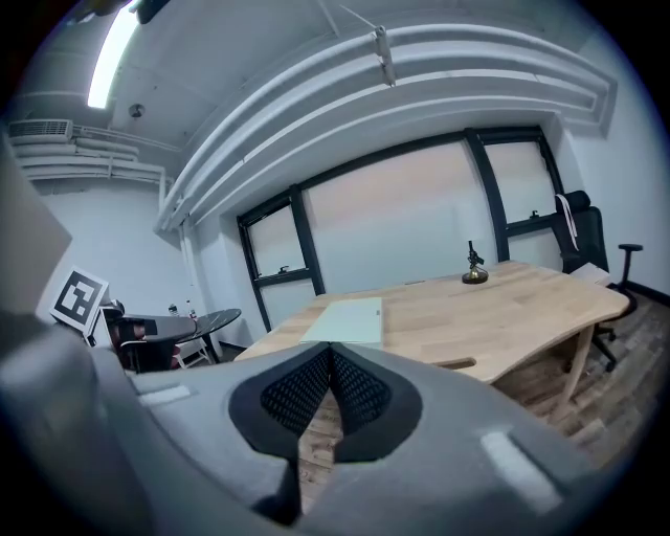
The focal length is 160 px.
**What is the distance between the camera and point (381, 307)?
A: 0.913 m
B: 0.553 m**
B

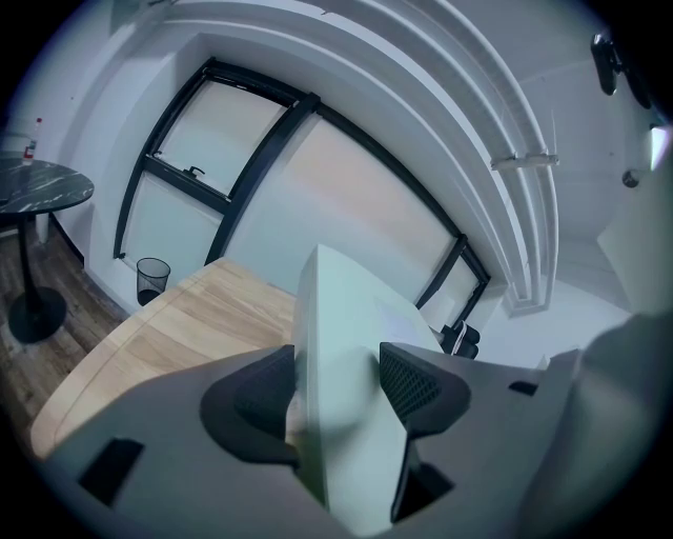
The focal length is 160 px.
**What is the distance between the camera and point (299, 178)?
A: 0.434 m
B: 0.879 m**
B

